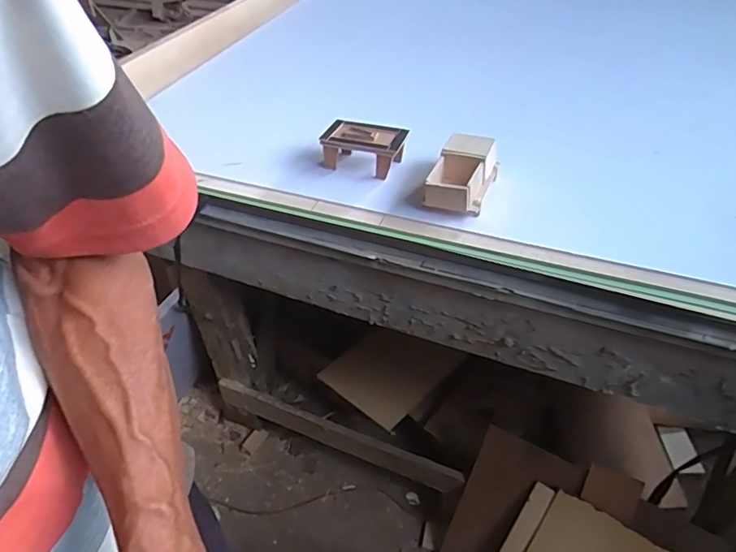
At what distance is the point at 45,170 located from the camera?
23.7 centimetres

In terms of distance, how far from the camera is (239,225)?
2.417 feet

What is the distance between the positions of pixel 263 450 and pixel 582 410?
2.402ft

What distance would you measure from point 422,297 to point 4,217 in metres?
0.525

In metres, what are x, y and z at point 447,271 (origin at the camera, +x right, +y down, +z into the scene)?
(0.098, -0.006, 0.642)

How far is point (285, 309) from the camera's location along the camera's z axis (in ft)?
4.376

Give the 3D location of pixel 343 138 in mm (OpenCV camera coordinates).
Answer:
(-34, -188, 708)

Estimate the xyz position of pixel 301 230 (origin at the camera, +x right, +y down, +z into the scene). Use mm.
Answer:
(-89, -62, 698)

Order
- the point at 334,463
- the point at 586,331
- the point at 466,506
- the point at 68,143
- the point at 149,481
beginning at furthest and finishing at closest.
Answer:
the point at 334,463 → the point at 466,506 → the point at 586,331 → the point at 149,481 → the point at 68,143

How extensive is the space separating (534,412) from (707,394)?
592 millimetres

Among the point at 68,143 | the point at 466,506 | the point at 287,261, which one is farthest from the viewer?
the point at 466,506

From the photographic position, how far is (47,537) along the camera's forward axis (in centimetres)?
29.9

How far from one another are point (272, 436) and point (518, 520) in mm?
587

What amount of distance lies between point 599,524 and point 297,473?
2.068 ft

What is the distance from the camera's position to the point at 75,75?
20.7cm

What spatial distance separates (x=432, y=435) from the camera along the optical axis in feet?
3.683

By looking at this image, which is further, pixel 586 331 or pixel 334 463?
pixel 334 463

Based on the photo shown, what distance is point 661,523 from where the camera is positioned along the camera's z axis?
82.8cm

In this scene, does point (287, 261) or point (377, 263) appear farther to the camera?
point (287, 261)

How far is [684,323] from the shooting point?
1.836 ft

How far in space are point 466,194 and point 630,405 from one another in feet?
2.836

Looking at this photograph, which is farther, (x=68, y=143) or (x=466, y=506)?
(x=466, y=506)

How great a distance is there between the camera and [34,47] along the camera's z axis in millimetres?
195
